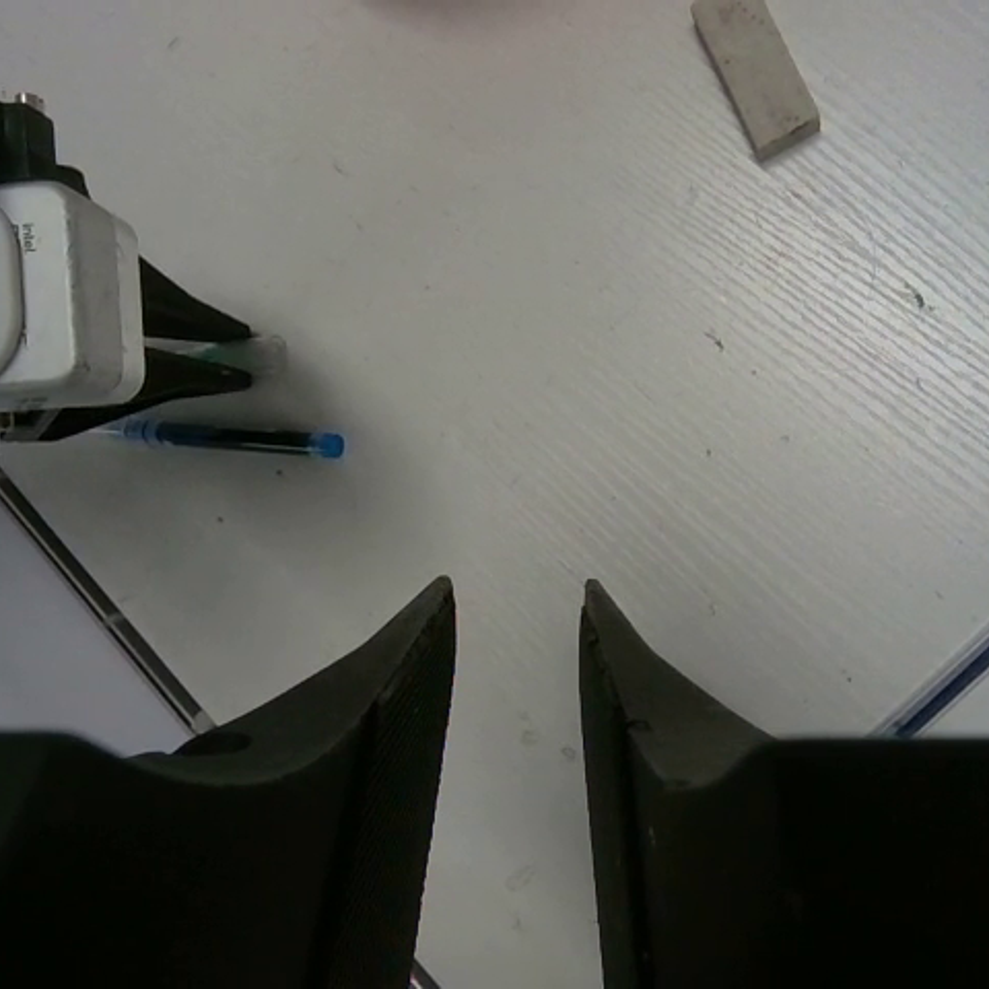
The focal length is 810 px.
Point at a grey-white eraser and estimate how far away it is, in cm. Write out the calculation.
Pixel: (763, 81)
Edges: (724, 83), (787, 53)
Apparent size = √((787 - 724)² + (83 - 53)²) = 70 px
Physical size ≈ 2.0 cm
Depth = focal length · physical size / apparent size = 810 · 2.0 / 70 = 23.1 cm
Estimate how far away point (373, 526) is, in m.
0.310
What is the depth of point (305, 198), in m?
0.315
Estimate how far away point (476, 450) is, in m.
0.294
